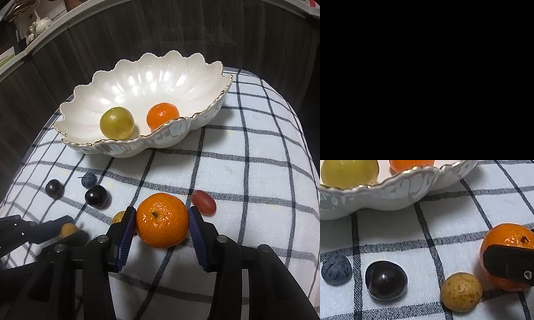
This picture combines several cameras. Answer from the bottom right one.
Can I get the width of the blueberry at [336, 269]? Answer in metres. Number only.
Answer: 0.022
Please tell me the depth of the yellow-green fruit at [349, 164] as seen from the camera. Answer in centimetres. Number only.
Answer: 16.9
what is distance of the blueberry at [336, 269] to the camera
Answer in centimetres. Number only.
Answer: 15.9
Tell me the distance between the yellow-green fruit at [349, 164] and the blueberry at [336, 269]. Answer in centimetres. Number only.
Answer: 8.3
